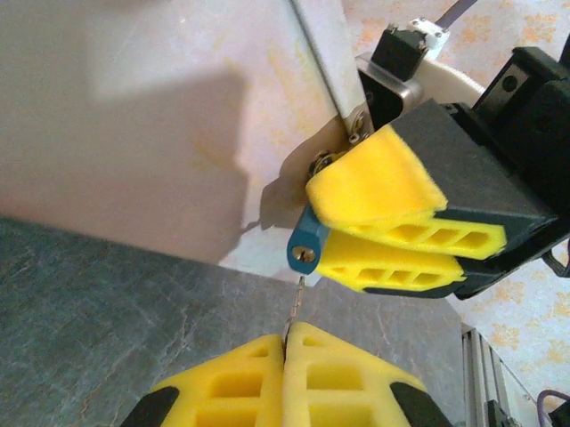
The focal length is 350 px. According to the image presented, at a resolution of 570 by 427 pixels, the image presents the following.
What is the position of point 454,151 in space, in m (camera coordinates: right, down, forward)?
(0.058, -0.021, 0.116)

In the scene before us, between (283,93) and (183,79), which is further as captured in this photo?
(283,93)

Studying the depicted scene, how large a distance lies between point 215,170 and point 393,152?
5.5 centimetres

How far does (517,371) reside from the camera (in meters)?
0.675

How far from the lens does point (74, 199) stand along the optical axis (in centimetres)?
7.5

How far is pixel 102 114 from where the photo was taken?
0.227ft

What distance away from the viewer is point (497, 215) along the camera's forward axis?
0.104 metres

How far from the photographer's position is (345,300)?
389mm

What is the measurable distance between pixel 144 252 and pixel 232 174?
0.156 meters

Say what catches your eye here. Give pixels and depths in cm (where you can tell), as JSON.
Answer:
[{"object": "key", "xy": [296, 307]}, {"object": "padlock", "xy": [305, 246], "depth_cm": 11.0}, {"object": "grey desk", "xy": [107, 302], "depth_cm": 19.4}, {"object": "pink tin box", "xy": [134, 116], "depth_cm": 7.4}]

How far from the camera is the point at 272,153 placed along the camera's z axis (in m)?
0.109

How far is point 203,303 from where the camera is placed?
0.242 metres

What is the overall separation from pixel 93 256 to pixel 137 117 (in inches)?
6.29

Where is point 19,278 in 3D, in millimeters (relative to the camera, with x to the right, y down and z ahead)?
(-128, 32, 169)

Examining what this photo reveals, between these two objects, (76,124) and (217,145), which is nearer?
(76,124)

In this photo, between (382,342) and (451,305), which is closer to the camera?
(382,342)

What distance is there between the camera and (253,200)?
117 millimetres

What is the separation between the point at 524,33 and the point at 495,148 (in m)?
0.649
